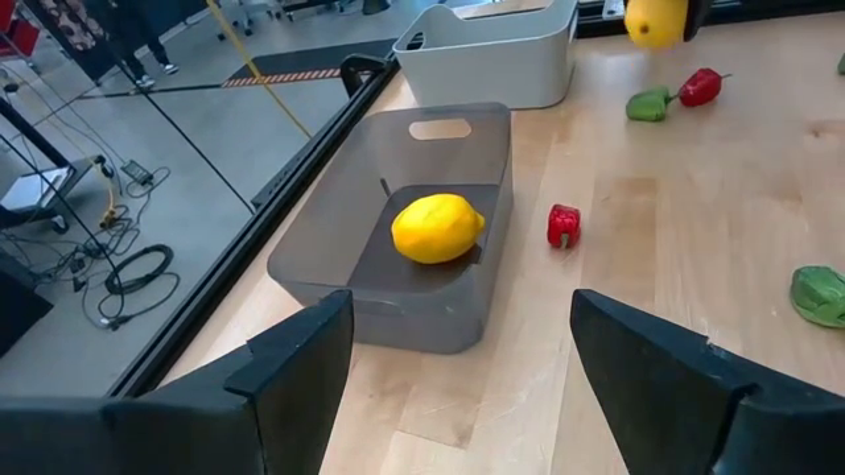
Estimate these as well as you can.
Question: Compute the displacement from the fingertips to the dark grey bin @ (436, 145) in the end-effector frame. (in metres) A rough figure will do. Answer in a sentence.
Answer: The end effector reaches the dark grey bin with its fingertips after moving 0.00 meters left, 0.00 meters up and 0.30 meters forward.

